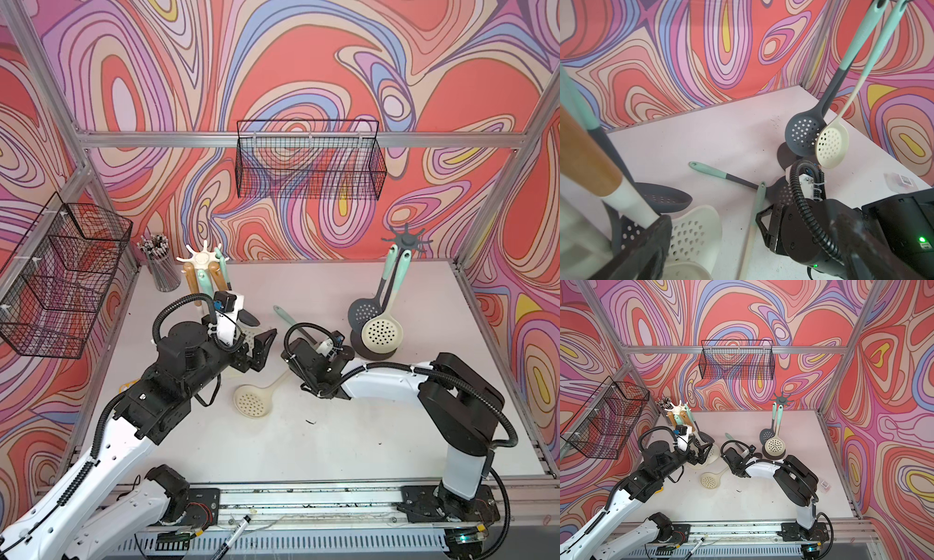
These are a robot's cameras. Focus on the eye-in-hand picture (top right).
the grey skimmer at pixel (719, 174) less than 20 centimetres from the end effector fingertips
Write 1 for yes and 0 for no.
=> 0
